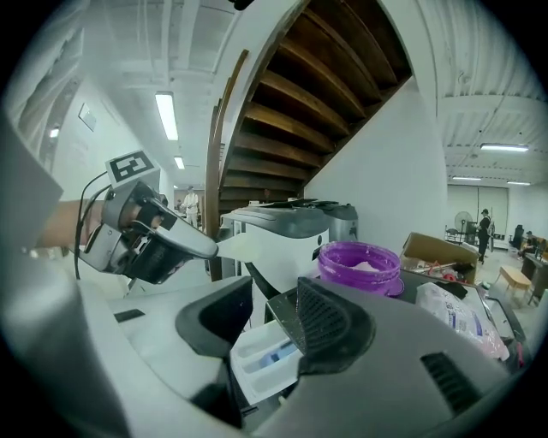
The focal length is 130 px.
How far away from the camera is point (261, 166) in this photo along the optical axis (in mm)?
1440

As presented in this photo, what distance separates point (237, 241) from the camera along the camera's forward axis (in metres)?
0.184

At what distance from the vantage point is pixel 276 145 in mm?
1264

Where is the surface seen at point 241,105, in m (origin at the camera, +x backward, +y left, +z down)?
(-0.767, 0.248, -0.793)

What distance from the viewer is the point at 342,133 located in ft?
4.097

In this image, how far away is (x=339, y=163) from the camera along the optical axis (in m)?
1.475

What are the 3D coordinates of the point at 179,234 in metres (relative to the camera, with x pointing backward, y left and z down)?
(-0.127, 0.109, 0.024)

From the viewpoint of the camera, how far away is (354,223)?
3.652 feet

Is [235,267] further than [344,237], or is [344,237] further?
[344,237]

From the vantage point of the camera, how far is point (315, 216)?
64.5cm

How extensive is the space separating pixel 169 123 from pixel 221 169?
1238 mm

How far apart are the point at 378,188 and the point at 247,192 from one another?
160.2 cm

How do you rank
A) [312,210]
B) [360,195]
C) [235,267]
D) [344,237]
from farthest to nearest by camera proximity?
1. [360,195]
2. [344,237]
3. [235,267]
4. [312,210]

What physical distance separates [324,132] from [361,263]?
1503 millimetres

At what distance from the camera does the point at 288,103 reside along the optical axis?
2.839ft

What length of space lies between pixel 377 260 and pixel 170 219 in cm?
40.4

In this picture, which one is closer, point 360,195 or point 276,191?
point 360,195

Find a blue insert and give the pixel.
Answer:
[265, 360]
